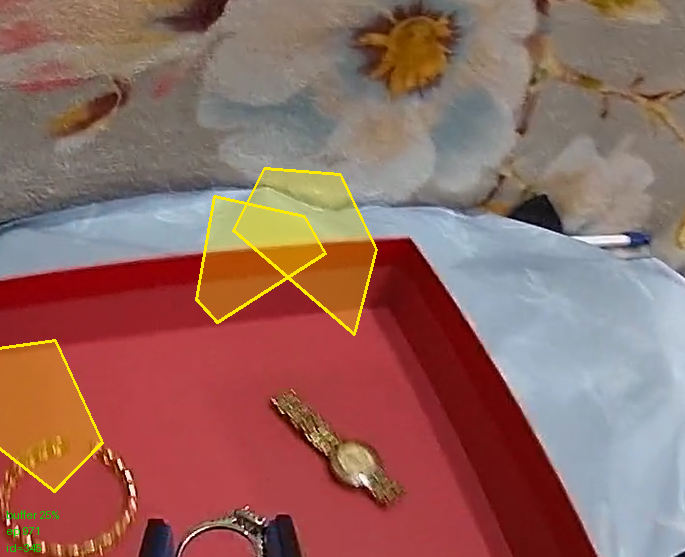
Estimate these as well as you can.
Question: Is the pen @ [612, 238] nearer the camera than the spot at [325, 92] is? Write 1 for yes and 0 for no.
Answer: 0

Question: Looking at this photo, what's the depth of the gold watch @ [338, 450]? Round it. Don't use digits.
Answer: Twenty-five centimetres

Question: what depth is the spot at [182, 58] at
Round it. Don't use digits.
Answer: Thirty-two centimetres

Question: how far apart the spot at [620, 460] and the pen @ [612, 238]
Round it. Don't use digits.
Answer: Twenty-five centimetres

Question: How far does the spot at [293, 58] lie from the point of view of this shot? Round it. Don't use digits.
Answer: Thirty-four centimetres

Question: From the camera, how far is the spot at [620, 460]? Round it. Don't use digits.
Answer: Thirty centimetres

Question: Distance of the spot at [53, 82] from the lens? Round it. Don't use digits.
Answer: Thirty centimetres

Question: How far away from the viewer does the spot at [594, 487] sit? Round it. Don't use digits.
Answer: Twenty-eight centimetres

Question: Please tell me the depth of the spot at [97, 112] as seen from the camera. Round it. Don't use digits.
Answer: Thirty-three centimetres

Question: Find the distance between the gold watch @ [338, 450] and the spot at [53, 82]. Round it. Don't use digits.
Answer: Twenty-six centimetres

